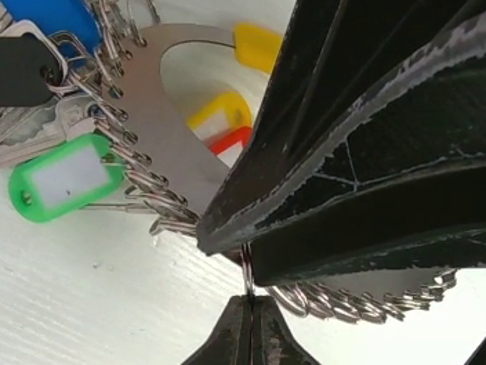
Input: Would panning the wrist camera slightly left bring the green tag near x=72, y=176 nearer the image centre?
Output: yes
Input: Is the green tag near x=72, y=176's pixel x-coordinate less than half the image width?
Output: yes
